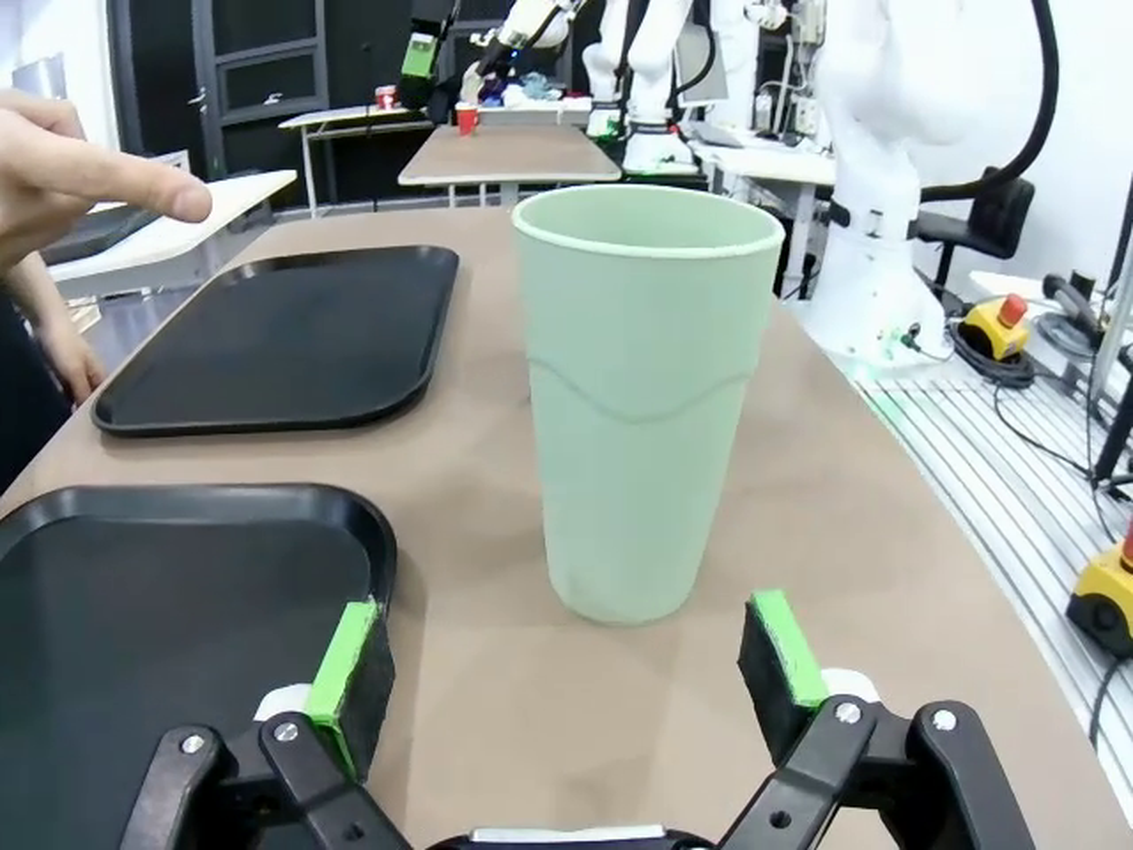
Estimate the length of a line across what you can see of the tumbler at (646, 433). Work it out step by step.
Physical span ≈ 17.7 cm
Endpoints: (646, 185), (646, 622)
Span in the image = 622 - 185 = 437 px
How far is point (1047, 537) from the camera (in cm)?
49.6
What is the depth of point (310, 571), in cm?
28.0
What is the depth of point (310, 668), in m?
0.235
